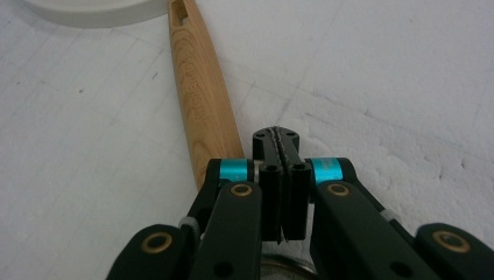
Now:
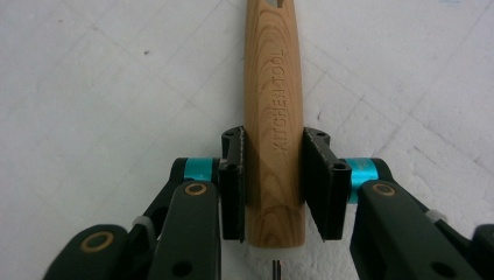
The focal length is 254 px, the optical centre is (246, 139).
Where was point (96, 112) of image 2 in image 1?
[42, 144]
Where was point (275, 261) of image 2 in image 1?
hidden
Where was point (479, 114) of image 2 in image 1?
[359, 74]
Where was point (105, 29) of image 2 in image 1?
[50, 81]
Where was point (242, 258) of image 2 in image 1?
hidden
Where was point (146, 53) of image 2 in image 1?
[80, 91]
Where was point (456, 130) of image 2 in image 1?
[341, 91]
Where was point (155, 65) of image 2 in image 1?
[87, 98]
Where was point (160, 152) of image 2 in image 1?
[90, 164]
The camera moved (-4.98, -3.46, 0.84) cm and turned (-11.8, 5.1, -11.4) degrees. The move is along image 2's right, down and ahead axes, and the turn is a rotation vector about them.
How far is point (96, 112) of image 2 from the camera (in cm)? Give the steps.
Same point in image 1: (42, 144)
Lens distortion: small
Corrected for the turn = (42, 144) rotated by (11.8, -5.1, 11.4) degrees = (2, 41)
Parallax in x = 2 - 96 = -94 px
Pixels from centre = 2 - 246 = -244 px
Depth = (focal length * move right - pixels from centre * move ahead) / parallax = (254 * (-4.98) - (-244) * 0.84) / (-94) = (-1264.92 - (-204.96)) / (-94) = -1059.96 / (-94) = 11.3 cm
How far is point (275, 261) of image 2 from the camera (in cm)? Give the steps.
Same point in image 1: hidden, so can't triangulate
Depth by eye: about 8.5 cm
